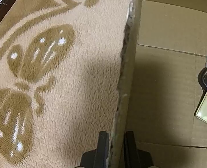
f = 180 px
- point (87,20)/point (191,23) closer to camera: point (191,23)
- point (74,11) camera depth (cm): 24.1
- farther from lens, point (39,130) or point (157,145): point (39,130)
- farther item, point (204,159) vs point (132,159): point (204,159)
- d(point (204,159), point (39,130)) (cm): 17.9
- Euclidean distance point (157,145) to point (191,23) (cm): 14.3
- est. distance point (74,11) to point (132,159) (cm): 22.2
